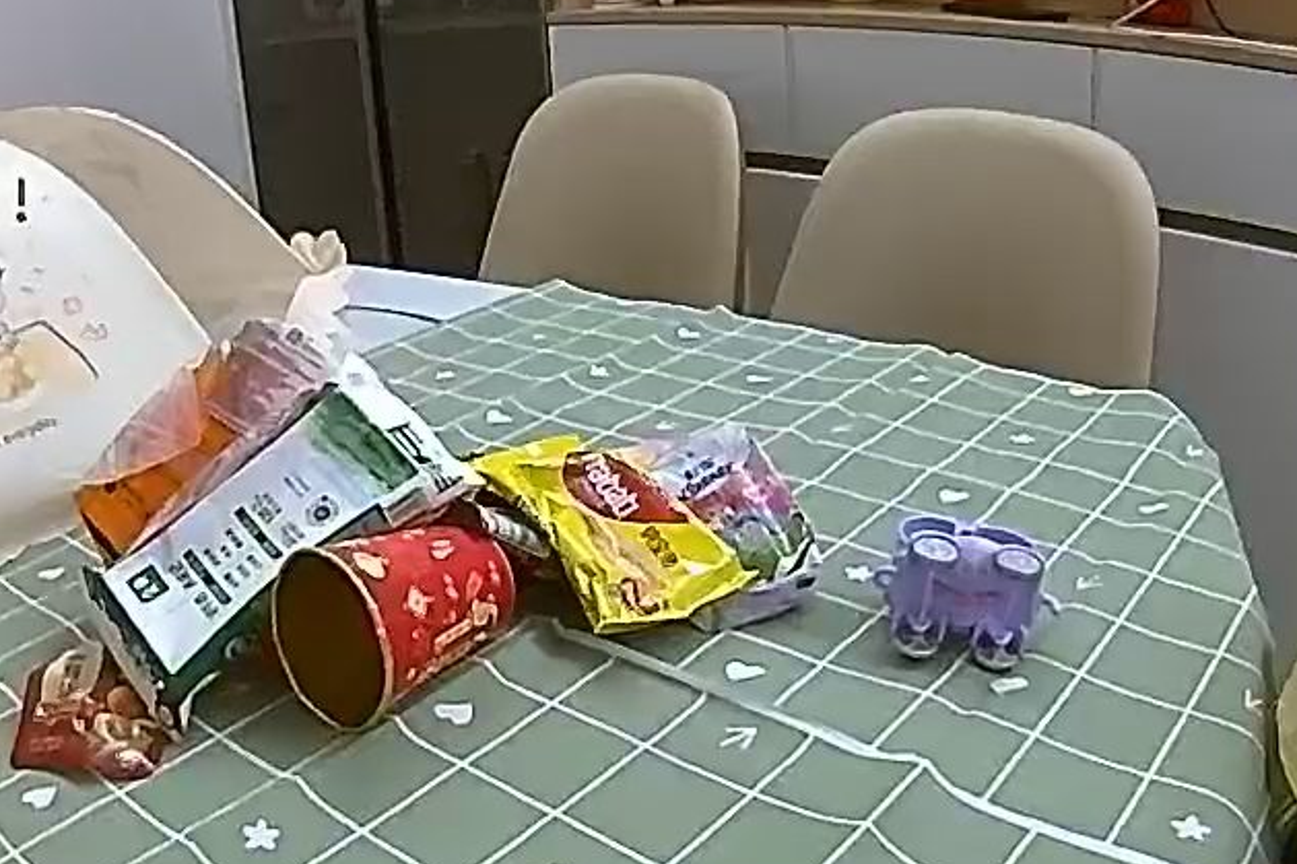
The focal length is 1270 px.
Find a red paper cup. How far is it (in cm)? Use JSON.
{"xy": [376, 615], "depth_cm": 45.9}
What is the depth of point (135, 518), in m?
0.52
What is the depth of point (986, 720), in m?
0.48
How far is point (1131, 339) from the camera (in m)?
1.06
